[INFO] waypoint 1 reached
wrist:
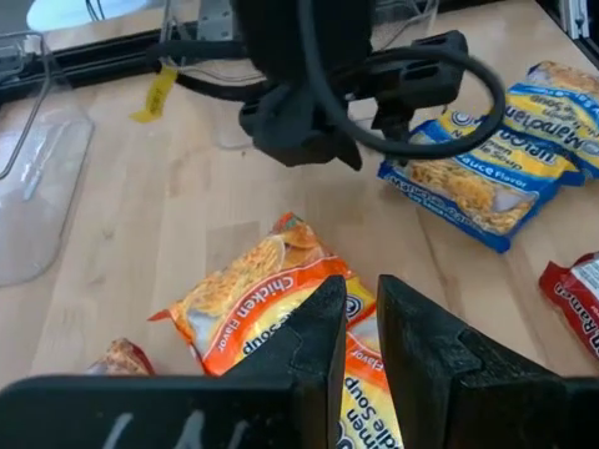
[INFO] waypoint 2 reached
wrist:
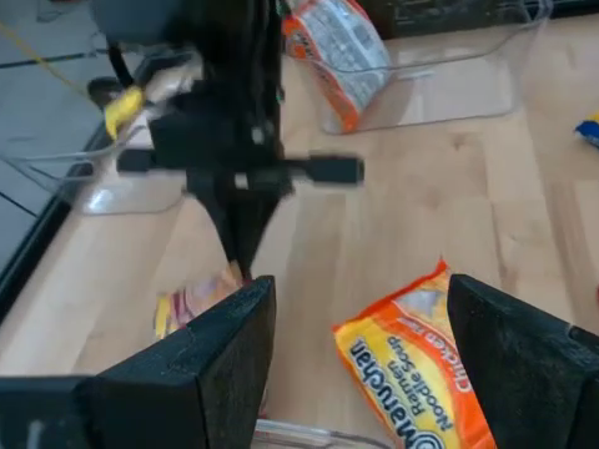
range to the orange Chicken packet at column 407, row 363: 26.8 cm
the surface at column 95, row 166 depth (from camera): 46.1 cm
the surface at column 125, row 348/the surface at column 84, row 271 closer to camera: the surface at column 125, row 348
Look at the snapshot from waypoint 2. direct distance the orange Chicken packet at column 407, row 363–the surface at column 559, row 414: 21.9 cm
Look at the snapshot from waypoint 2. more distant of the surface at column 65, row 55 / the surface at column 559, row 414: the surface at column 65, row 55
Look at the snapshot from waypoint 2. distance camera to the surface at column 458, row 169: 39.8 cm
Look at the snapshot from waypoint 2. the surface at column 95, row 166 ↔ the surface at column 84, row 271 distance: 11.5 cm
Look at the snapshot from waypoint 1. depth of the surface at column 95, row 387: 3.6 cm
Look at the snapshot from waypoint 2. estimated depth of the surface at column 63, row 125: 243.6 cm
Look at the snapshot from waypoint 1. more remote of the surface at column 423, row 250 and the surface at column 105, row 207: the surface at column 105, row 207
